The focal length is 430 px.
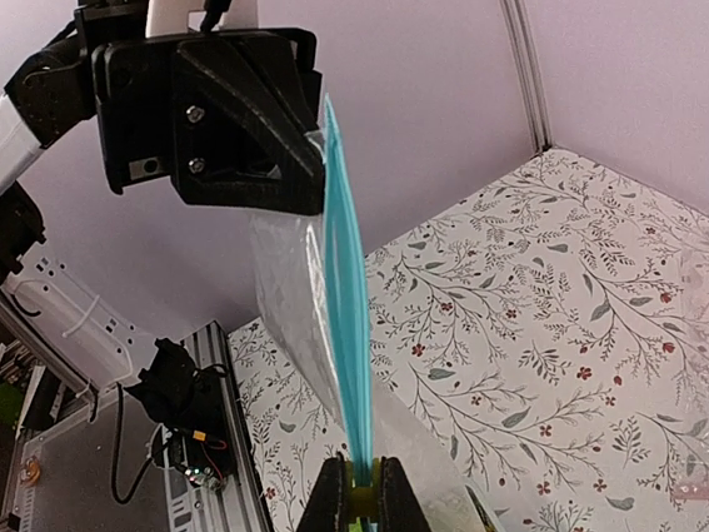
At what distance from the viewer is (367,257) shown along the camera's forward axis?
71.3 centimetres

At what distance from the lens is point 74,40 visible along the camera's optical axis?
199mm

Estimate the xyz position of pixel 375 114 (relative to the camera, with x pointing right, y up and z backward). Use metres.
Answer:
(0.034, 0.244, -0.660)

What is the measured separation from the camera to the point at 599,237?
540 mm

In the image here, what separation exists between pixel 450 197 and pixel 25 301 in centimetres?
70.8

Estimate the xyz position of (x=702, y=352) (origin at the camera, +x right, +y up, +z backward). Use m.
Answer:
(0.380, -0.097, -0.353)

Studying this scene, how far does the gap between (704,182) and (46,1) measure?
0.975 meters

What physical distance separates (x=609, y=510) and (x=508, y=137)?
2.241ft

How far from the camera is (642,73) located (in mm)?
481

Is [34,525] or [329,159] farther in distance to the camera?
[34,525]

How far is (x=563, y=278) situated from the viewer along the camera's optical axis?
517 millimetres

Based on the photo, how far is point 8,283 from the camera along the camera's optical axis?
0.343 m

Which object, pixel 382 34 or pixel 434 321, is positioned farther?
pixel 382 34

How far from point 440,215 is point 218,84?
627 mm

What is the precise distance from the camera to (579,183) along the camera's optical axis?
0.642 metres

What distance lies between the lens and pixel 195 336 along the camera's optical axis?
2.375 ft

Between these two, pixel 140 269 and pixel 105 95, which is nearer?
pixel 105 95

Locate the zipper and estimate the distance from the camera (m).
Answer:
(346, 277), 0.096 m
